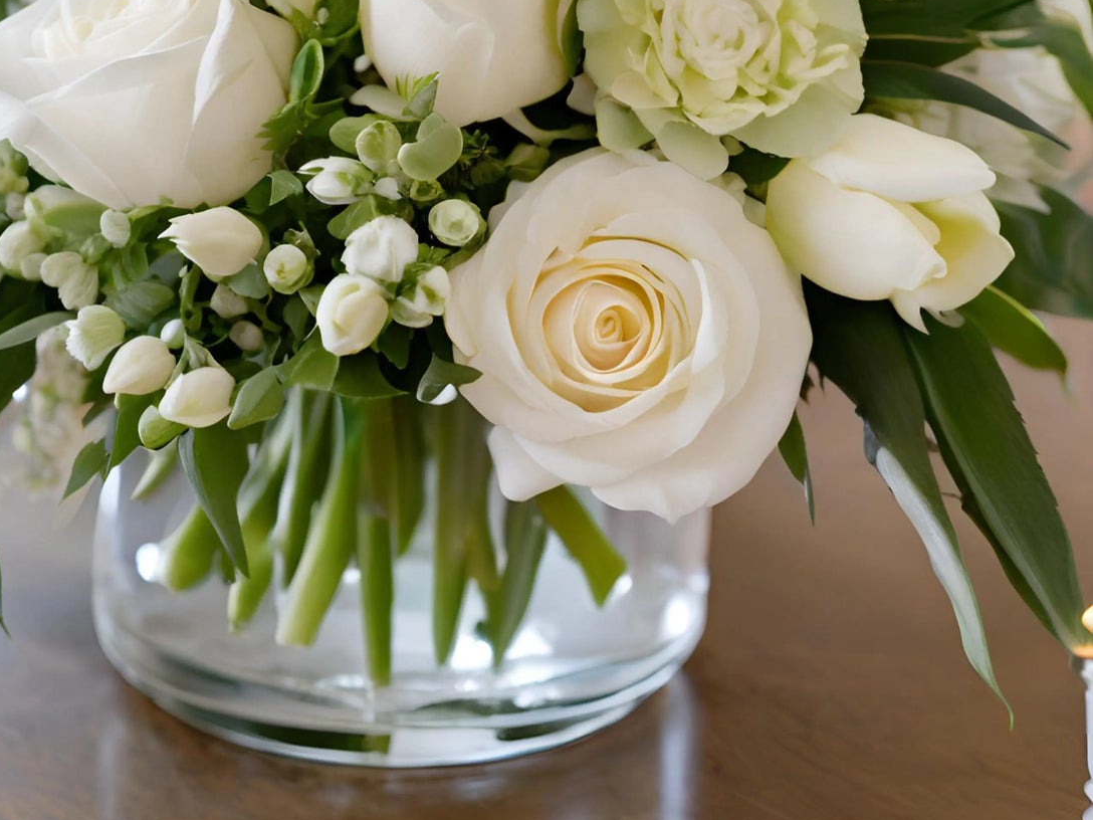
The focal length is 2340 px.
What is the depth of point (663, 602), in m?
0.59
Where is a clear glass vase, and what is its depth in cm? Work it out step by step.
Position in the image: (421, 689)
Edge pixels: (98, 633), (691, 650)
Span in pixels = √((691 − 98)² + (650 − 633)²) = 593 px
True span ≈ 14.5 cm
Depth = focal length × true span ÷ span in pixels = 2340 × 14.5 ÷ 593 = 57.2 cm
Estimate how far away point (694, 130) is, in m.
0.49
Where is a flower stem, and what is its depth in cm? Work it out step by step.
Position in the image: (325, 539)
Edge pixels: (299, 643), (358, 419)
Span in pixels = √((358 − 299)² + (643 − 419)²) = 232 px
True span ≈ 5.6 cm
Depth = focal length × true span ÷ span in pixels = 2340 × 5.6 ÷ 232 = 56.5 cm
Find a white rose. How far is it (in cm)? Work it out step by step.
Position in the image: (630, 337)
Edge pixels: (517, 192), (743, 484)
Span in pixels = √((743 − 517)² + (484 − 192)²) = 369 px
True span ≈ 7.7 cm
Depth = focal length × true span ÷ span in pixels = 2340 × 7.7 ÷ 369 = 48.8 cm
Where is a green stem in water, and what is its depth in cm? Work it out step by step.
Position in the image: (375, 536)
Edge pixels: (375, 683), (378, 402)
Span in pixels = √((378 − 375)² + (683 − 402)²) = 281 px
True span ≈ 6.8 cm
Depth = focal length × true span ÷ span in pixels = 2340 × 6.8 ÷ 281 = 56.6 cm
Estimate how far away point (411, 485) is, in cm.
57.0
